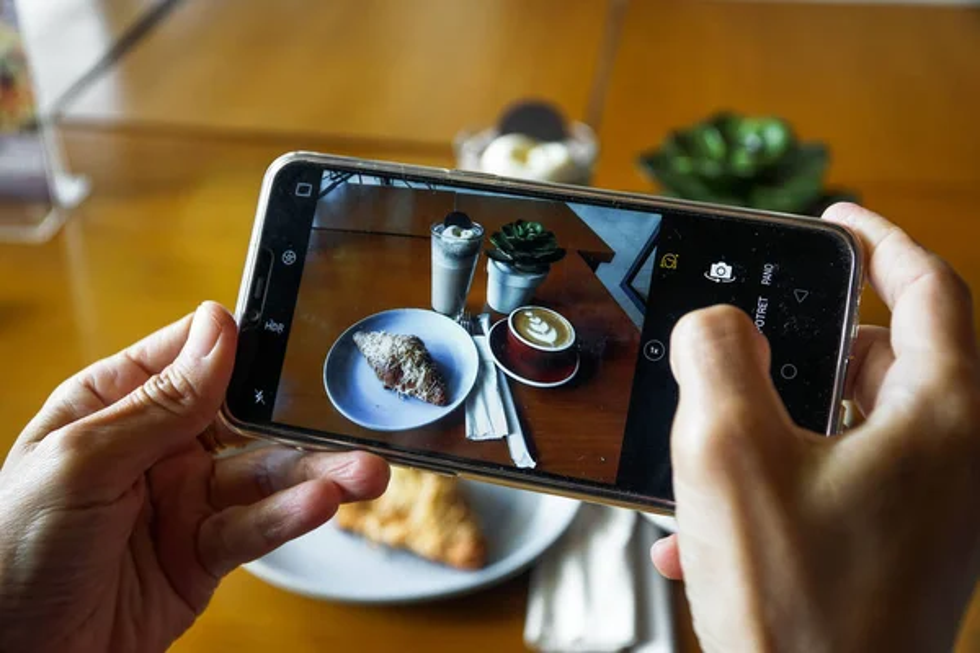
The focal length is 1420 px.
> Actual length of the smartphone located at <516, 324>, please. [centimeters] Leave out the unit.
15.9
> Can the hand, opened 20 cm, get around the smartphone located at <516, 324>? True or false?
true
